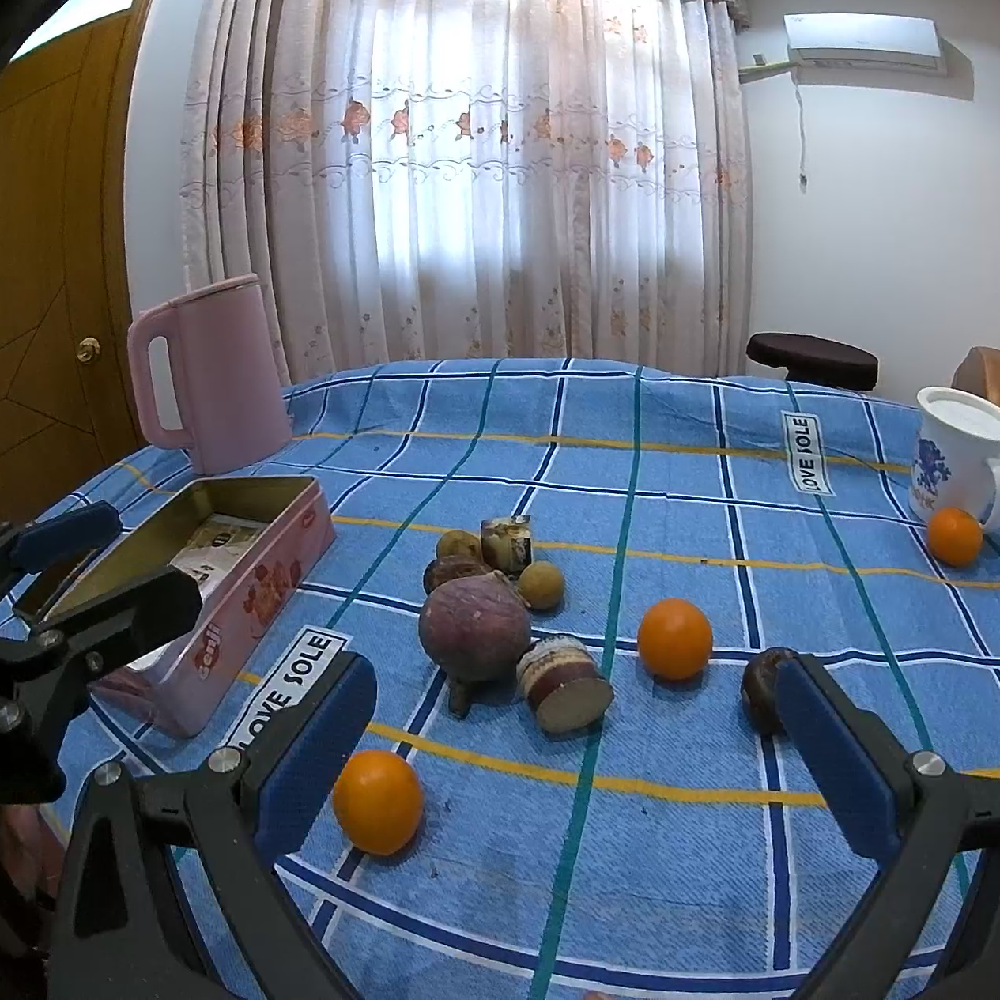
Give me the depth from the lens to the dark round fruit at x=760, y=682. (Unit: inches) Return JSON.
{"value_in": 7.3}
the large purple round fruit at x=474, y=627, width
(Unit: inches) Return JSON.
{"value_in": 1.9}
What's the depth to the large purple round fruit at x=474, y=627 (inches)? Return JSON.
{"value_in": 7.7}
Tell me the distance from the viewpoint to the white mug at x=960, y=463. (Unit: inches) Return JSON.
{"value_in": 11.0}
